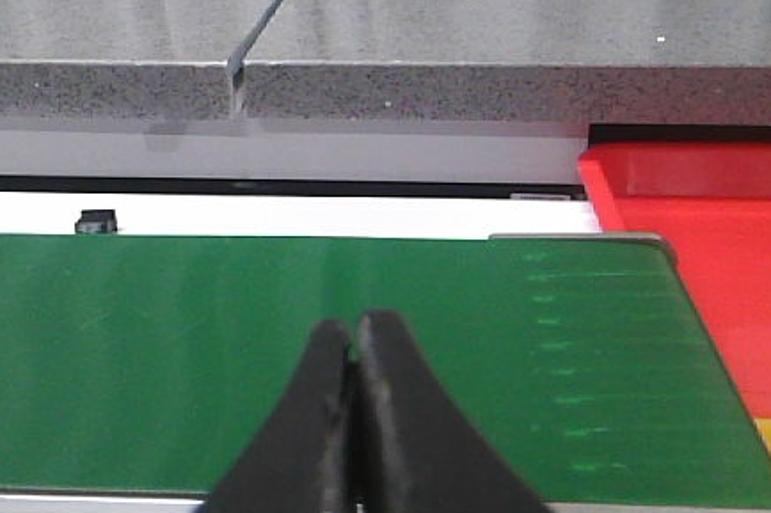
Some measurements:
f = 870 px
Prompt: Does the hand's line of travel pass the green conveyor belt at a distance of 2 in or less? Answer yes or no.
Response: No.

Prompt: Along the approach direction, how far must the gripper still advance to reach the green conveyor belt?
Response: 6.6 in.

